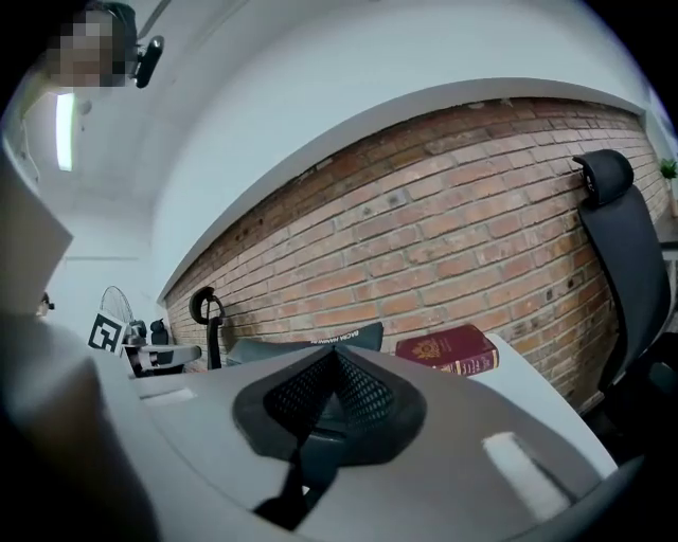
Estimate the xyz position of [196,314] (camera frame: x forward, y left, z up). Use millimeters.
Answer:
(491, 556, -183)

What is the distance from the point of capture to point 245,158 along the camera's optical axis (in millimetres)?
479

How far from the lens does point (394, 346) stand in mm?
435

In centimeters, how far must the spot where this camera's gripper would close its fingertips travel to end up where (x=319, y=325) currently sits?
45.6

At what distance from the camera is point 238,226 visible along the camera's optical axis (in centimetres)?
68.9

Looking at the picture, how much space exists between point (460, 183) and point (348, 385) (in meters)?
0.523

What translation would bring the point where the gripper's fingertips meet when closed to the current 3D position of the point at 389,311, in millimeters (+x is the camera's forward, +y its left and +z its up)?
(334, -154, -72)

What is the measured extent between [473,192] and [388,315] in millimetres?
427

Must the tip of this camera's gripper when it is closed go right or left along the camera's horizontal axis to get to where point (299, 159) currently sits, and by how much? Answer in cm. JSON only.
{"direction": "left", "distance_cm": 11.2}

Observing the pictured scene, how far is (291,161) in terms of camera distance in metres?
0.423

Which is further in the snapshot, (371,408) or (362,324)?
(362,324)

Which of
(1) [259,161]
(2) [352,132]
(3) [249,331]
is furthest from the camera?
(3) [249,331]

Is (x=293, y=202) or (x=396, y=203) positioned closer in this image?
(x=396, y=203)

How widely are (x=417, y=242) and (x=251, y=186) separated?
56.1 centimetres

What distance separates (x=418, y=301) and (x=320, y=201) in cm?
43.6

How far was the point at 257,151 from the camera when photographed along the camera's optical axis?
449 mm

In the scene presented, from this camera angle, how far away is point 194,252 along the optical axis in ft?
2.455

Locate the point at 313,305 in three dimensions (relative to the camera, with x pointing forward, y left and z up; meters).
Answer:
(0.540, 0.088, -0.128)

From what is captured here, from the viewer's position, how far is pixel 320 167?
509mm

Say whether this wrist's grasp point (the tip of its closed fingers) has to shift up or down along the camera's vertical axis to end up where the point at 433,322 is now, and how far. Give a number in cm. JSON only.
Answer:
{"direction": "down", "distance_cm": 9.5}

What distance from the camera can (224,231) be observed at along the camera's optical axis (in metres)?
0.688

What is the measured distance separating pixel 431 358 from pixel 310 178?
2.070 ft

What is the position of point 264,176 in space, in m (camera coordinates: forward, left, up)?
(0.449, 0.240, 0.299)

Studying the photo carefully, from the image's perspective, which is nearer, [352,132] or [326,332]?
[352,132]

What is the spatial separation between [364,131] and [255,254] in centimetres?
61.1

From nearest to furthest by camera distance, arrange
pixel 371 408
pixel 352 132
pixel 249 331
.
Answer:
pixel 371 408
pixel 352 132
pixel 249 331

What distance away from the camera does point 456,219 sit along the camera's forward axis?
36.2cm
